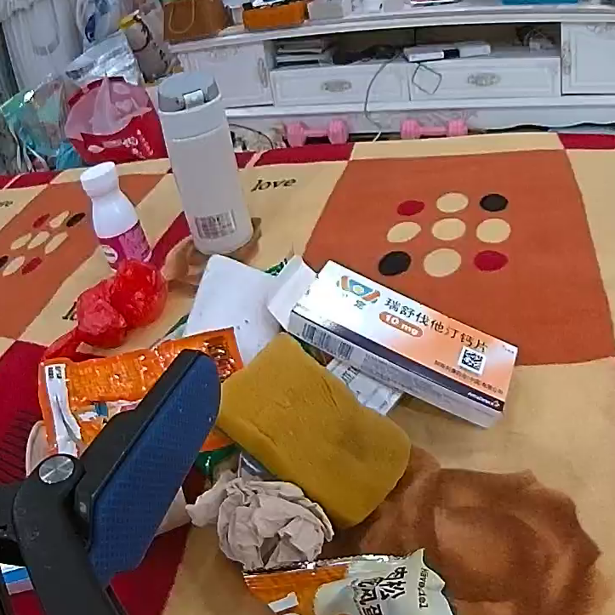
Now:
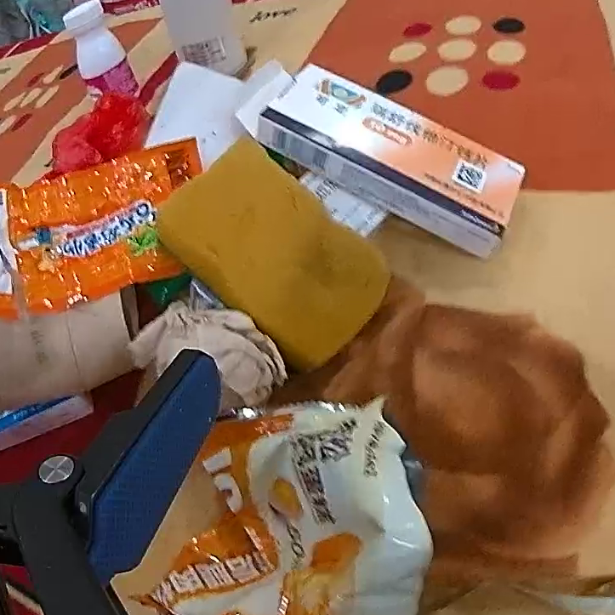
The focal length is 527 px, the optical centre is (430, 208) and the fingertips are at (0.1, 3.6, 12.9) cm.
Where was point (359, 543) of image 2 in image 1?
out of view
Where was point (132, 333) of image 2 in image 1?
[188, 496]
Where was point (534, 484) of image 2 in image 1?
[541, 605]
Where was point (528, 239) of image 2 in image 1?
[523, 408]
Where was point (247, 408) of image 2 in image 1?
[307, 561]
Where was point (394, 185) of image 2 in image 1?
[409, 372]
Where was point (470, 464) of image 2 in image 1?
[488, 594]
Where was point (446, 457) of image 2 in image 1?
[467, 590]
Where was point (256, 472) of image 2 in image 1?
[322, 611]
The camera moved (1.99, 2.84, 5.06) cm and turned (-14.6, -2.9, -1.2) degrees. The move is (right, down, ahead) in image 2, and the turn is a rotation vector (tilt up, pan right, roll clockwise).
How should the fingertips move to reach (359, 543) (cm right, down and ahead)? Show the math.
Match in image 1: out of view, so can't triangulate
Depth by eye ≈ 12.2 cm
Right of the camera ≈ -1.9 cm
Down from the camera ≈ 9.2 cm
From the fingertips = (right, down, depth) - fingertips = (-1.9, 9.2, 12.2) - (0.1, 3.6, 12.9) = (-2.0, 5.6, -0.7) cm
Would closing now pinch that exact spot? no
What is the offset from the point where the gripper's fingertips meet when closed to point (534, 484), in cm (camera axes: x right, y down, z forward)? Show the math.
Match in image 1: (541, 605)
Lens distortion: too large to triangulate
Depth by eye ≈ 18.1 cm
Right of the camera ≈ 4.0 cm
Down from the camera ≈ 10.7 cm
From the fingertips = (right, down, depth) - fingertips = (4.0, 10.7, 18.1) - (0.1, 3.6, 12.9) = (3.9, 7.1, 5.2) cm
Would closing now pinch that exact spot? no
